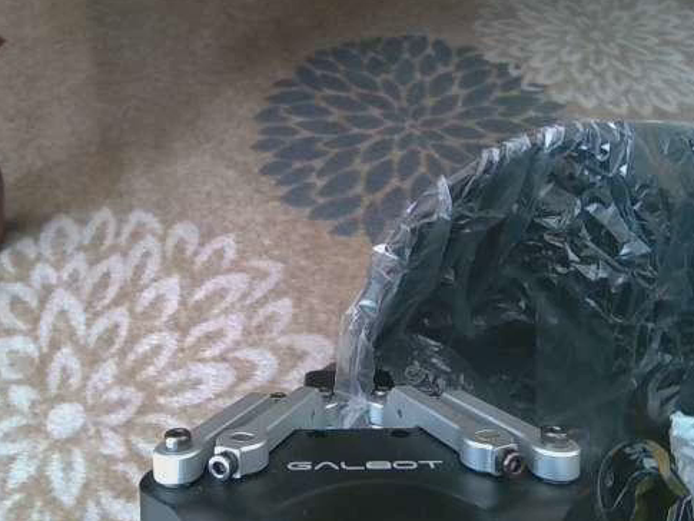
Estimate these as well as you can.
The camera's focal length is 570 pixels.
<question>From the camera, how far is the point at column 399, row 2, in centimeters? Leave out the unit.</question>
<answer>82.8</answer>
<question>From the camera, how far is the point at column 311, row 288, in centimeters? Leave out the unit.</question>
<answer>53.7</answer>
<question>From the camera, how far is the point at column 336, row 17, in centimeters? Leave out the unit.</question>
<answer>79.8</answer>
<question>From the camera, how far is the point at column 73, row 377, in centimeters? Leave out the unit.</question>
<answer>47.4</answer>
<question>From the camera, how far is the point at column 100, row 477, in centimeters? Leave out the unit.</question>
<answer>42.8</answer>
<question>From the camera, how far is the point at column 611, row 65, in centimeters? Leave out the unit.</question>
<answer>75.6</answer>
